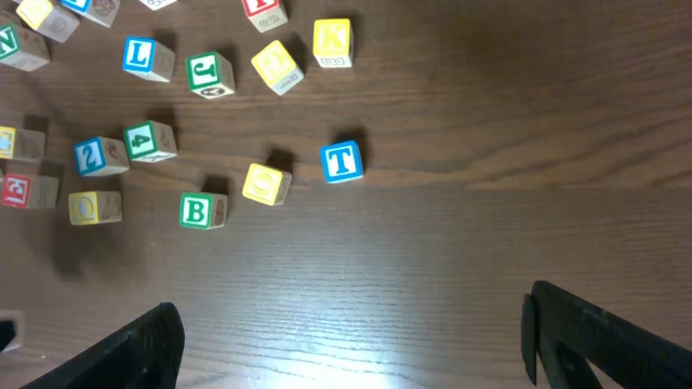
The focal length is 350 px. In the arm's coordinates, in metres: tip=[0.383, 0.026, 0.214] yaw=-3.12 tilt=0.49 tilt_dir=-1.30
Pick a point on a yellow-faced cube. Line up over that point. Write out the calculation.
Yellow-faced cube: pixel (267, 184)
Going straight down, the gripper lands at: (376, 243)
Offset right in the image: about -0.091 m
Offset up in the image: about 0.050 m
Image right, in the arm's axes = (cos(yaw), sin(yaw)) = (cos(-3.12), sin(-3.12)) = (-1.000, -0.022)
Image up, in the arm's axes = (-sin(yaw), cos(yaw)) = (0.022, -1.000)
Move = offset right * image right + offset up * image up = -0.091 * (-1.000, -0.022) + 0.050 * (0.022, -1.000) = (0.092, -0.048) m
Goal = tip + move = (0.383, 0.026) + (0.092, -0.048) = (0.475, -0.022) m
Length of the move = sqrt(0.092^2 + (-0.048)^2) = 0.104 m
Already lined up (within 0.02 m)? 0.104 >= 0.02, so no
